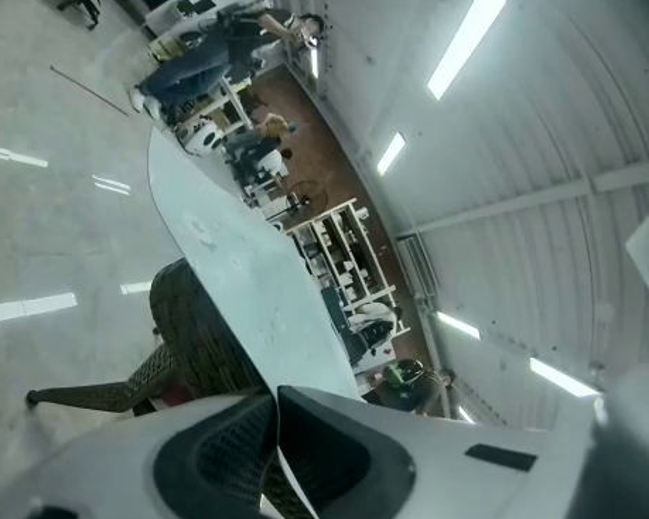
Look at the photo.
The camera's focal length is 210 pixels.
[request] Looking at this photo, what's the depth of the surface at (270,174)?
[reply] About 4.34 m
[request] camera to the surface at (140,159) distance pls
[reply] About 1.06 m
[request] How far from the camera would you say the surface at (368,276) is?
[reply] About 4.84 m
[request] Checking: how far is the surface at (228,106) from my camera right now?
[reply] About 2.72 m
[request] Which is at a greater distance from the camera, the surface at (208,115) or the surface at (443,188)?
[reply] The surface at (443,188)
